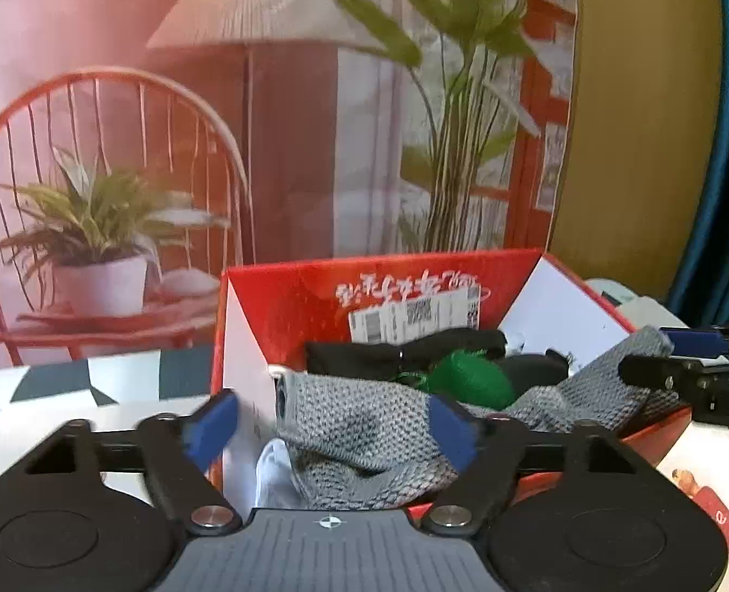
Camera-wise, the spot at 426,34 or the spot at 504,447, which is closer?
the spot at 504,447

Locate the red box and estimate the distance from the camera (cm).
388,285, 33.9 centimetres

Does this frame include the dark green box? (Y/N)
N

